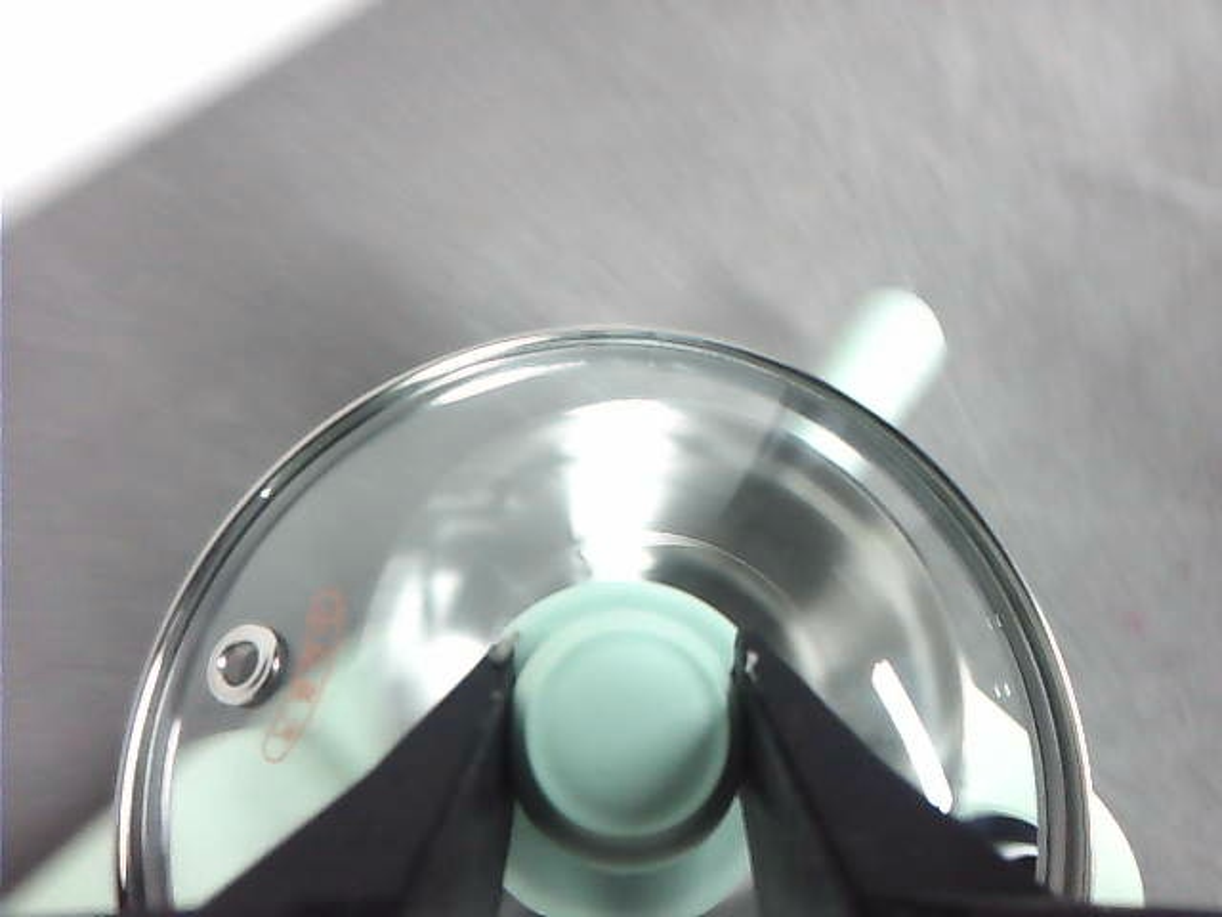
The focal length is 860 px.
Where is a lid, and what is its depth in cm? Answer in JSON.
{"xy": [684, 476], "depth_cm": 17.4}
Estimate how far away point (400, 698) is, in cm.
15.9
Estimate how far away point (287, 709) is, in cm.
15.2
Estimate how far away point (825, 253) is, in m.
0.459
